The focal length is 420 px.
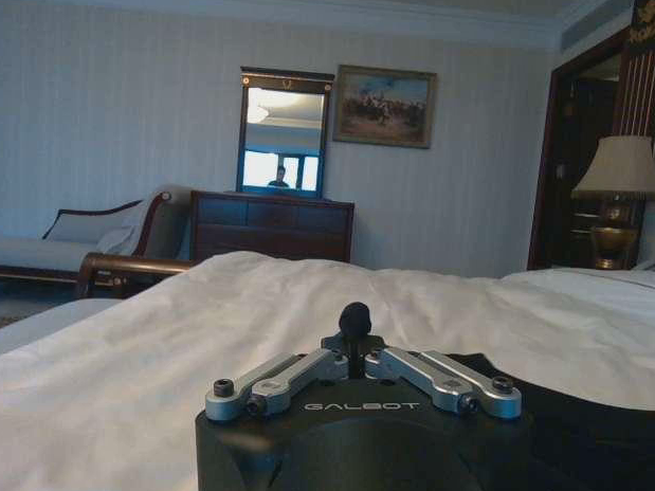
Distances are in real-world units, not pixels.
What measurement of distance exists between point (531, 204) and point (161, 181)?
309.4cm

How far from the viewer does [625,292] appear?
103.7cm

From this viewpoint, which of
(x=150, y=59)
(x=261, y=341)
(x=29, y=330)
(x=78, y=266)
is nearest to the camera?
(x=261, y=341)

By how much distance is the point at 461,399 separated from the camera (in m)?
0.13

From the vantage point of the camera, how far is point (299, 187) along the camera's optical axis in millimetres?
3450

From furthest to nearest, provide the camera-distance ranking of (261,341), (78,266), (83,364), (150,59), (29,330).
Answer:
(150,59), (78,266), (29,330), (261,341), (83,364)

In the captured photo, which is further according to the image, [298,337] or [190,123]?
[190,123]

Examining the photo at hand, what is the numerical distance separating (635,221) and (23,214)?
14.345 feet

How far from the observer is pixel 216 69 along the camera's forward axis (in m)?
3.35

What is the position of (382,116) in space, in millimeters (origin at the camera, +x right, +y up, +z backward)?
(452, 1054, -3426)

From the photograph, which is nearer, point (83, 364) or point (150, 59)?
point (83, 364)

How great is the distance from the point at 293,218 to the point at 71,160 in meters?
1.95

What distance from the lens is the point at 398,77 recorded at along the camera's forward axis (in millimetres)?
3404

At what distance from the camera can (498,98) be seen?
11.328 ft

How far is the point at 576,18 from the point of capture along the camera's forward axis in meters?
3.12

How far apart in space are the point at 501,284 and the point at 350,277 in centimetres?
54.3

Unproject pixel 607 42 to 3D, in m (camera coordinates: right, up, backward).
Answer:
(1.862, 1.346, -2.759)

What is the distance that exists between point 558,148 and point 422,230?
1.26 metres

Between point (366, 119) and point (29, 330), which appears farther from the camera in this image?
point (366, 119)

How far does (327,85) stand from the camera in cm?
334.7

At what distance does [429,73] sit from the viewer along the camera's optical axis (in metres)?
3.41

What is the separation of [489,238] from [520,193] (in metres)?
0.46

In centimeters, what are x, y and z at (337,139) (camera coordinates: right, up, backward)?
(7.9, 87.1, -342.7)
